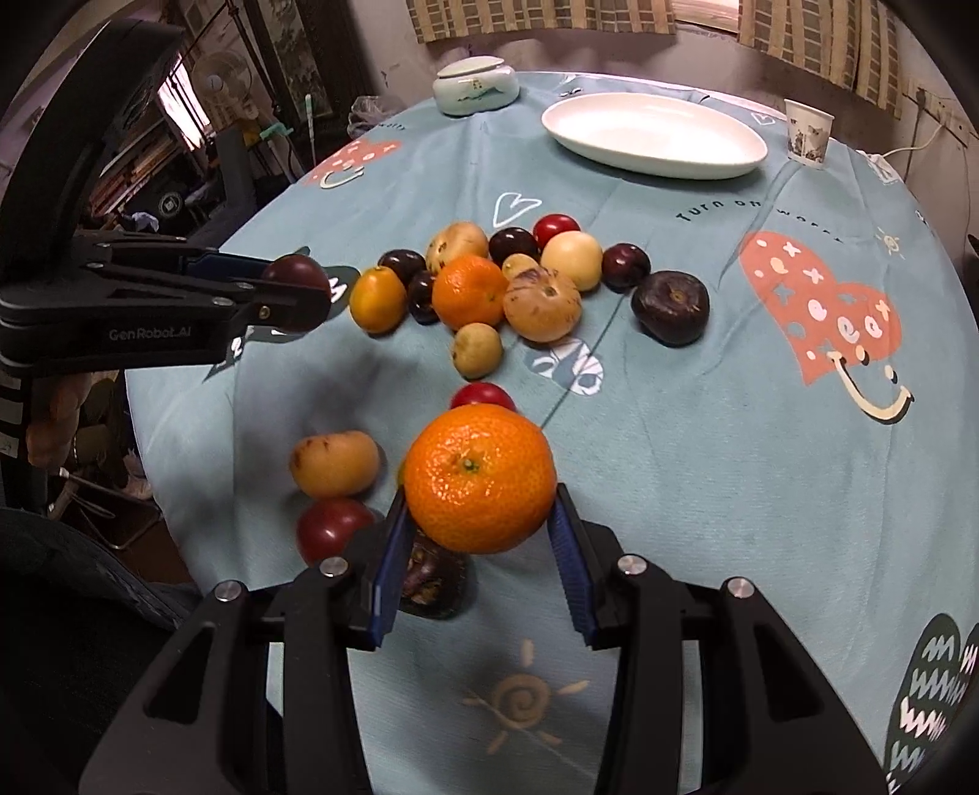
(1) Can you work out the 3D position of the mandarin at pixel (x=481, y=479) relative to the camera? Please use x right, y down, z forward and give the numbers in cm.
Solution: (-0.1, 2.0, 9.6)
